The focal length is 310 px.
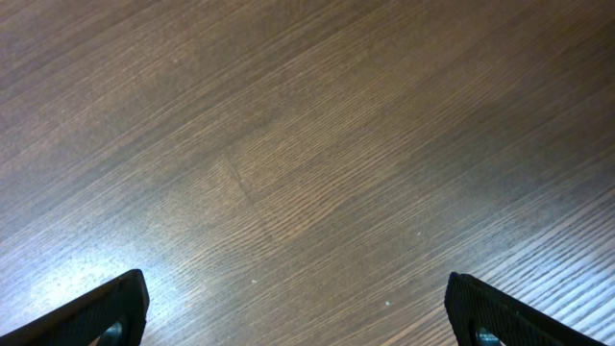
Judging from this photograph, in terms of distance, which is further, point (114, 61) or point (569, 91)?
point (114, 61)

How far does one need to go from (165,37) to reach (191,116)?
8.6 centimetres

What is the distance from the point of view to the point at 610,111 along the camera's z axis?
276 mm

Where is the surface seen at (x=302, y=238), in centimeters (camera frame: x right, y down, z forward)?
(-0.2, 6.1, 28.2)

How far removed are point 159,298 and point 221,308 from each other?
0.191ft

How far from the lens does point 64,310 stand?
6.5 centimetres

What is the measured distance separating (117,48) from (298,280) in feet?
0.946

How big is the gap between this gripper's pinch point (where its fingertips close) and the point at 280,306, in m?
0.203

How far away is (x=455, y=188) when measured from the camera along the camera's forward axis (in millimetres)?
278

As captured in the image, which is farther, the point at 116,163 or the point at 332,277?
the point at 116,163

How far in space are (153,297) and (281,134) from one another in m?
0.191

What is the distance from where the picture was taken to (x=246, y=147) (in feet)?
0.961

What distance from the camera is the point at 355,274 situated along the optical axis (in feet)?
0.906

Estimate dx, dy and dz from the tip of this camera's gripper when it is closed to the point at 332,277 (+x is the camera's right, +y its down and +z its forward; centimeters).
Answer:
(2.5, 5.9, 18.2)

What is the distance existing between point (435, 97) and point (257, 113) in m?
0.167

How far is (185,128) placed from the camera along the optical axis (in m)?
0.298

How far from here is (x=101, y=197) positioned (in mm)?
297

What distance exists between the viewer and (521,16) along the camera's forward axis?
0.950 ft

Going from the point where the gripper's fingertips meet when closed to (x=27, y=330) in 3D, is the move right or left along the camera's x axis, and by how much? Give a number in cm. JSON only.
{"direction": "left", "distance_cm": 5.3}

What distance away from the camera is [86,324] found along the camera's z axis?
0.068 m

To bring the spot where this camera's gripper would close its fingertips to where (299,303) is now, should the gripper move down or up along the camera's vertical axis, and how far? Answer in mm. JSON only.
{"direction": "down", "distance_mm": 82}

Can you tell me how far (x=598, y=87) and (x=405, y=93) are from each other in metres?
0.172

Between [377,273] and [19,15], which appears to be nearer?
[377,273]

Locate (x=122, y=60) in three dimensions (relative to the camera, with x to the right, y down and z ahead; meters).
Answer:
(-0.182, -0.112, 0.309)

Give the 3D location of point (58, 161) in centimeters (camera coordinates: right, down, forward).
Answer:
(-24.2, -1.0, 30.3)
